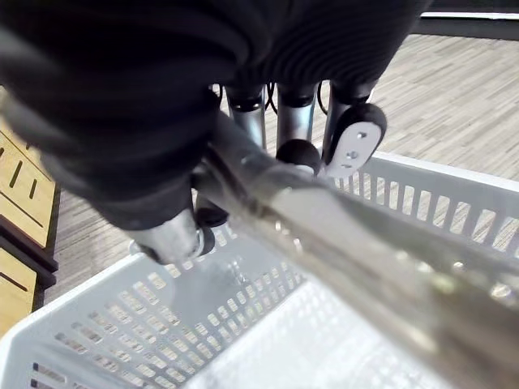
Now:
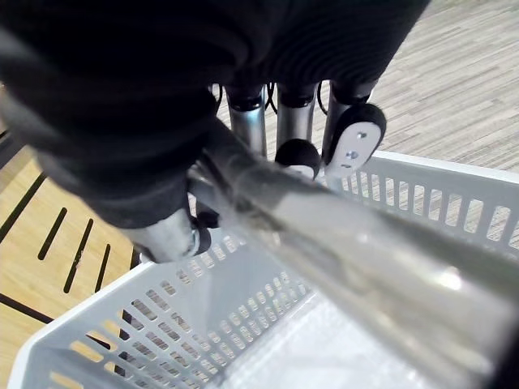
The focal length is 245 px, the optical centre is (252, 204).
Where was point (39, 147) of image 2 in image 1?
on the gripper
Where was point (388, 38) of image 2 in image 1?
on the gripper
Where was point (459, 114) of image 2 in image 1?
hidden
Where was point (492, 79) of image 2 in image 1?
[382, 109]
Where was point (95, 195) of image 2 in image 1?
on the gripper
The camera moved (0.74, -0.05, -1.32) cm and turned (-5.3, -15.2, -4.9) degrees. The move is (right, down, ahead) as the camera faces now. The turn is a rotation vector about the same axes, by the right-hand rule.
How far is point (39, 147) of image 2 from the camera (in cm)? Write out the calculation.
Same point in image 1: it moves with the camera, so can't triangulate
Depth by eye: about 5.7 cm
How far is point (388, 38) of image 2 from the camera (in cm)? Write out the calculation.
Same point in image 1: it moves with the camera, so can't triangulate
Depth by eye: about 6.2 cm
